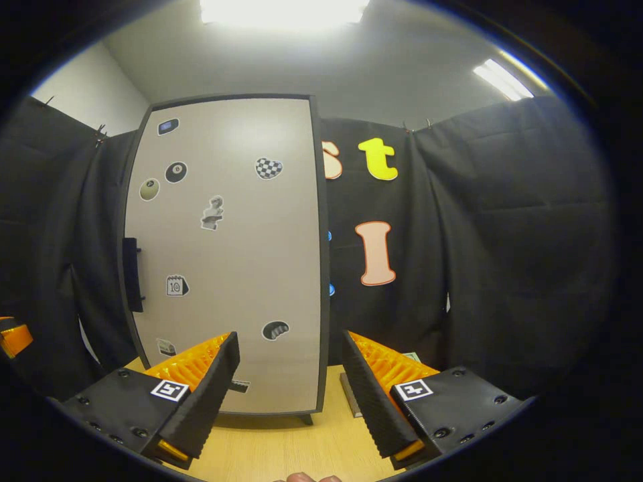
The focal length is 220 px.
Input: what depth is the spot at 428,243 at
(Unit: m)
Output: 0.891
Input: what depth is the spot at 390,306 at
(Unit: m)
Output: 0.968
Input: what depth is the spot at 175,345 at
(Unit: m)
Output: 0.278
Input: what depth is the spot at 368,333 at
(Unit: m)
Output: 0.997
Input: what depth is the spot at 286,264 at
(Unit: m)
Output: 0.345
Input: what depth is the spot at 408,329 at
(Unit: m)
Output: 0.863
